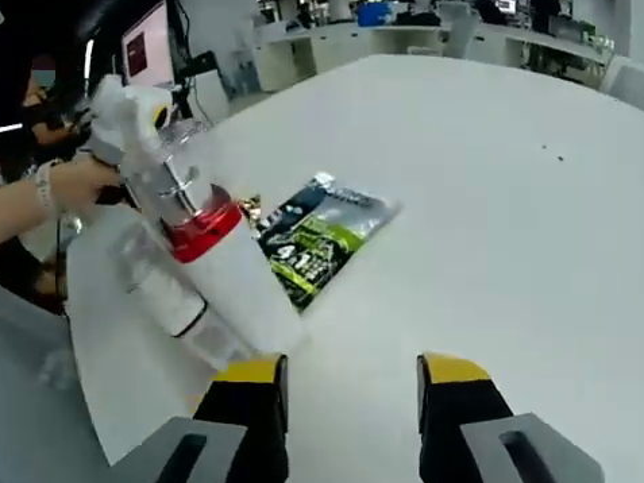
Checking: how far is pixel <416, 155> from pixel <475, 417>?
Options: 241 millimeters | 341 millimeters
341 millimeters
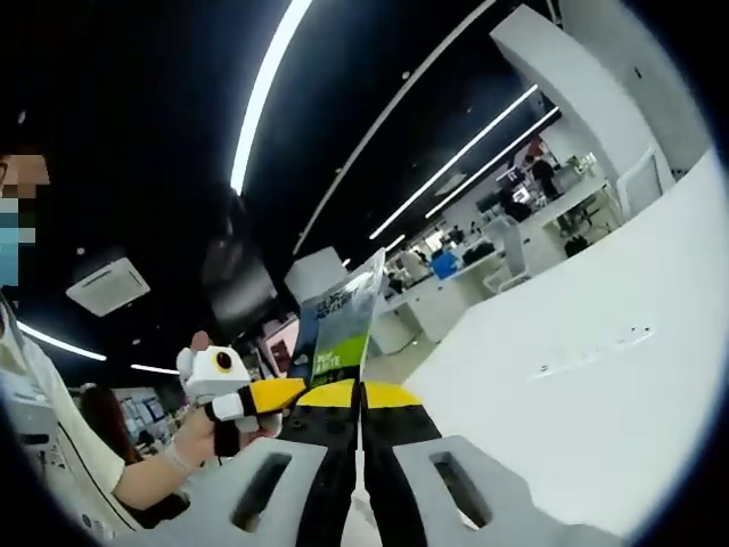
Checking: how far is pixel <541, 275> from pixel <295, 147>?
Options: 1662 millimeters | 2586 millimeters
2586 millimeters
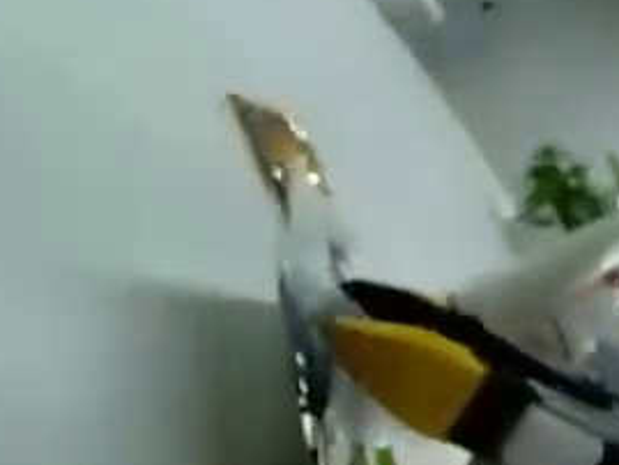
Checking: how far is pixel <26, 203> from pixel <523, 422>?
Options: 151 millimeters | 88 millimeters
151 millimeters
